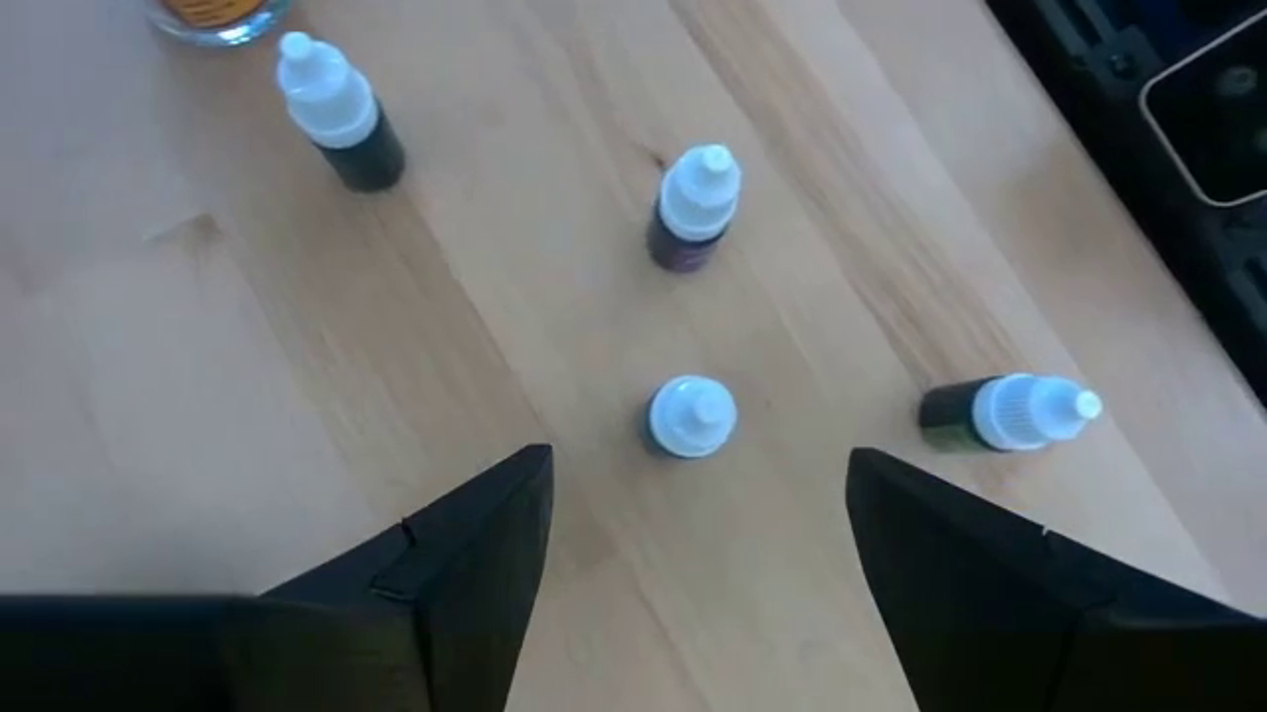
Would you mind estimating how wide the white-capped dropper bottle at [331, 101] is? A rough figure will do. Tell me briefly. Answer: About 2 cm, judging by the image.
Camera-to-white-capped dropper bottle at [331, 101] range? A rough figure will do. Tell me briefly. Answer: Looks like 13 cm.
